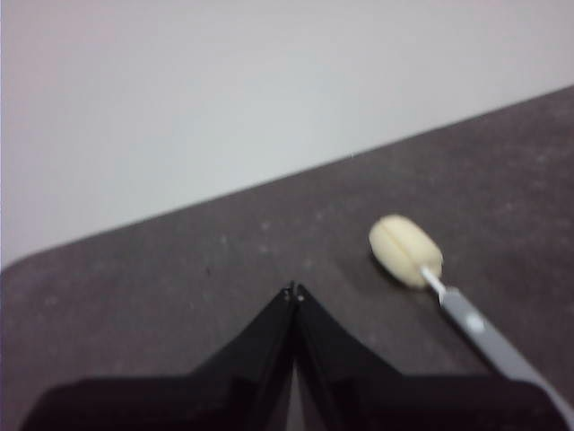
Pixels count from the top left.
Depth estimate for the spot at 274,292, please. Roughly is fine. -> 45 cm, roughly.
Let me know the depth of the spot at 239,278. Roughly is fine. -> 49 cm, roughly.
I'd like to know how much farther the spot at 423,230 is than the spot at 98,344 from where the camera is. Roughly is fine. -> Something like 7 cm.
